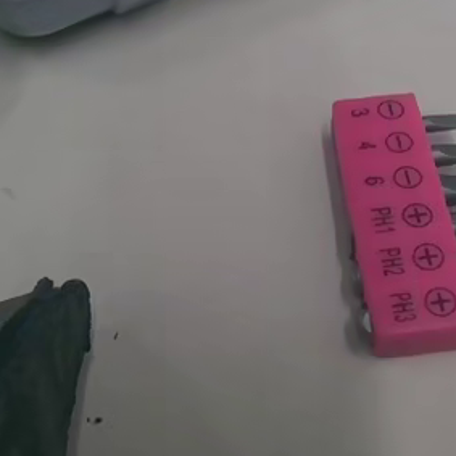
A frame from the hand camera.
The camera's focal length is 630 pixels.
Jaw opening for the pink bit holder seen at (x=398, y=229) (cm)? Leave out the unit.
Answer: 1.6
